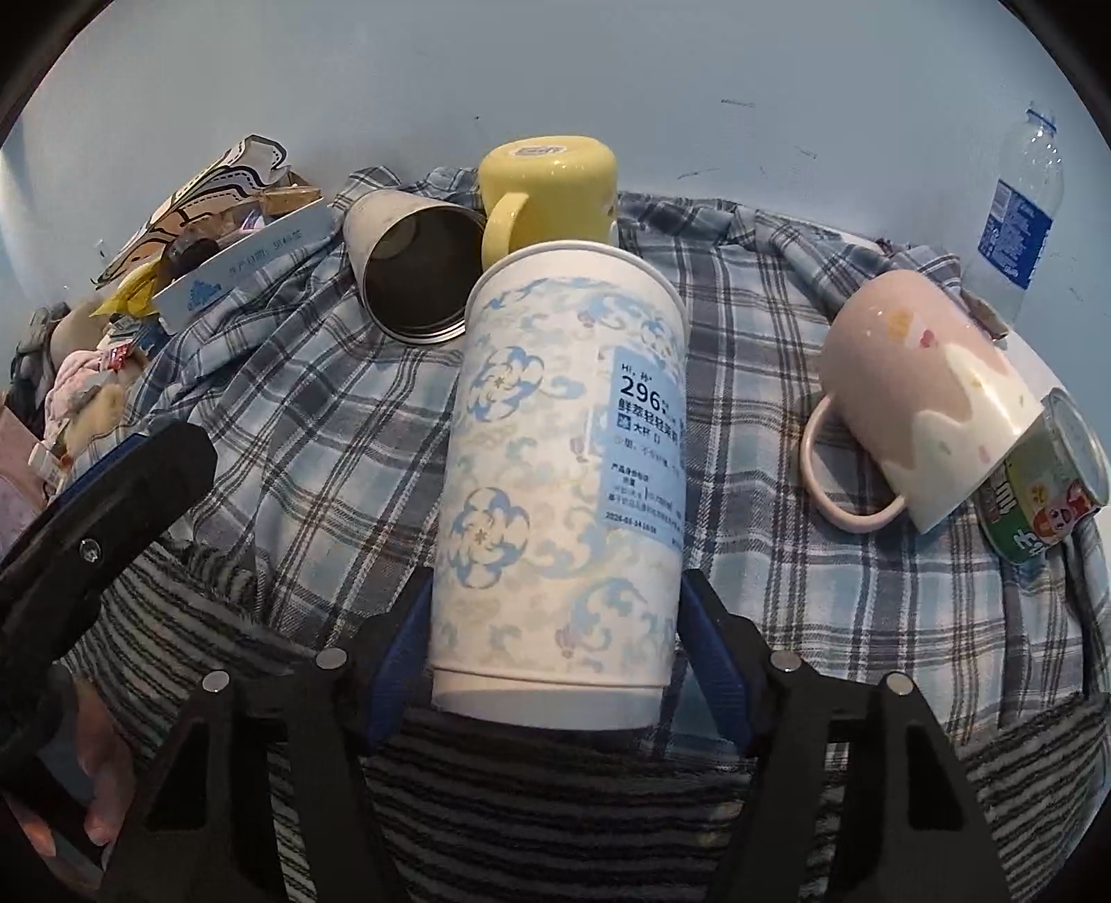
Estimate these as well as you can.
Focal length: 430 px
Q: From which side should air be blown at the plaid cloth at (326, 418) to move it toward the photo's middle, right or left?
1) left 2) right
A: 1
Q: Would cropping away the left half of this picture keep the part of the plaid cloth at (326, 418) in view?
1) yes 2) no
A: 2
